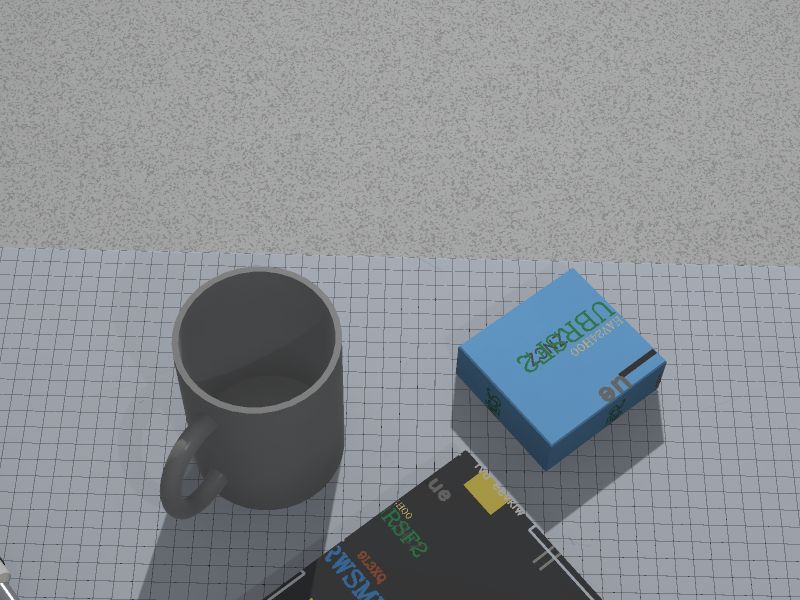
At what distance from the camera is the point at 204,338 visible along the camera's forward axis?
29.92 inches

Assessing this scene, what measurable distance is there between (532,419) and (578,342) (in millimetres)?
51

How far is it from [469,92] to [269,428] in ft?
4.49

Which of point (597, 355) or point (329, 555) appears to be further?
point (597, 355)

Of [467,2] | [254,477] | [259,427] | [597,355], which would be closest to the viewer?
[259,427]

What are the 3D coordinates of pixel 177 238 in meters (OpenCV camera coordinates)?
(-0.269, -0.074, 1.904)

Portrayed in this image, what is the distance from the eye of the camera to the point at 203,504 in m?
0.76

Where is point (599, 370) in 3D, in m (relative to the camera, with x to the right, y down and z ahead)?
(0.101, 0.036, 0.798)

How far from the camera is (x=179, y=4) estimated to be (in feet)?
6.88

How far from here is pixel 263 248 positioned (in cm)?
189.9

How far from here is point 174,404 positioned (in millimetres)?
816

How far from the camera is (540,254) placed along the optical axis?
190.2cm

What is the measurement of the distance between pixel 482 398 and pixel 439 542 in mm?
95

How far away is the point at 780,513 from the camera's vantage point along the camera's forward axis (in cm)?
79.1

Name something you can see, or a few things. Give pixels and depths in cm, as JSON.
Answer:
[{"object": "box", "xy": [559, 368], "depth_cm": 79.8}]

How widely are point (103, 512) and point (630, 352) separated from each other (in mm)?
277

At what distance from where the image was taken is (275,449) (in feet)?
2.39

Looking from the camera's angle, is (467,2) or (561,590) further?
(467,2)
